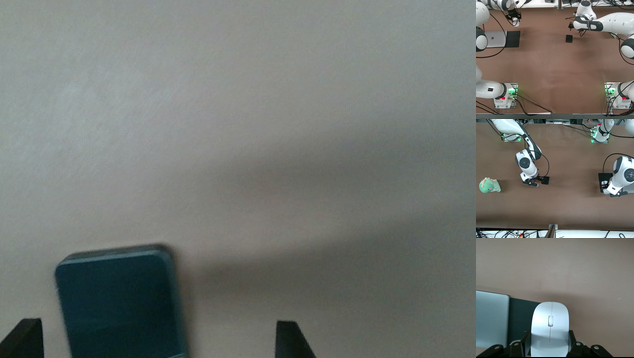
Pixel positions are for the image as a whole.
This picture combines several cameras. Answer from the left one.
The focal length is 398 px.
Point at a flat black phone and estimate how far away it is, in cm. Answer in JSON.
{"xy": [123, 316], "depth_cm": 23.9}
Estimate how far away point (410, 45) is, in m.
0.219
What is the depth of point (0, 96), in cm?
24.2
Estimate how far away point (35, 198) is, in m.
0.249
